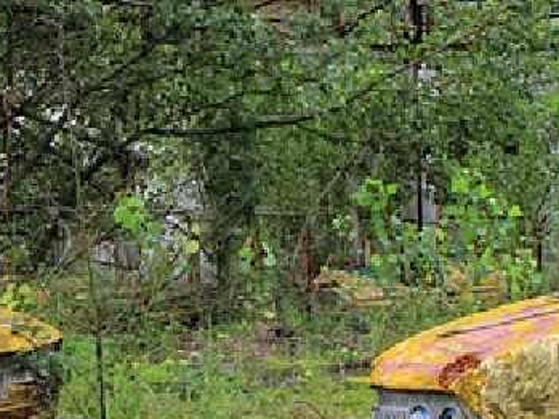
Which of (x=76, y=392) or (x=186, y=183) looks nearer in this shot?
(x=76, y=392)

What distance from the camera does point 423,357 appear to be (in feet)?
12.5

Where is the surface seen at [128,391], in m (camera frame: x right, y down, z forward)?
(-0.61, 0.74, 6.02)

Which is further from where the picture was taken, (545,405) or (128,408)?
(128,408)

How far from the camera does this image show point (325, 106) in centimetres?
915

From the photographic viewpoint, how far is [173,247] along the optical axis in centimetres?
667

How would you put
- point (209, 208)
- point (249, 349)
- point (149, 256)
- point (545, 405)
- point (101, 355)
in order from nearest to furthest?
point (545, 405) → point (101, 355) → point (149, 256) → point (249, 349) → point (209, 208)

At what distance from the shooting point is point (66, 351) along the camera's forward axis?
6081 millimetres

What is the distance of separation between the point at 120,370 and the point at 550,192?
18.5 feet

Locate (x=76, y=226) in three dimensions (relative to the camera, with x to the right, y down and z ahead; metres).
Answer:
(-1.10, 0.09, 8.01)

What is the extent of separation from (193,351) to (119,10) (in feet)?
7.49

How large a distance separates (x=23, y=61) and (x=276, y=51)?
1.52m

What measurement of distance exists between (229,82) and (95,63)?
103cm

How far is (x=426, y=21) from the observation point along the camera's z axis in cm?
1100

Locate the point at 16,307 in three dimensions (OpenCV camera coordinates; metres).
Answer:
(-1.14, 0.43, 6.38)

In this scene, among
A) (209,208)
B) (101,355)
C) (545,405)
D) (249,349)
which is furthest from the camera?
(209,208)

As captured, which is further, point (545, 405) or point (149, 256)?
point (149, 256)

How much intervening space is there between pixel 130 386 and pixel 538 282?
3104 mm

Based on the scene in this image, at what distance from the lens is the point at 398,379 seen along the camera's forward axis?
12.5 ft

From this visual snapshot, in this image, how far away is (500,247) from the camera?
8.43 meters

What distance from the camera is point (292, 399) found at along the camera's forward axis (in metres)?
6.73

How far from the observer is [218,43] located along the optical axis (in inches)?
337

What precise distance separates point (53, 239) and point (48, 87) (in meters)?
0.96
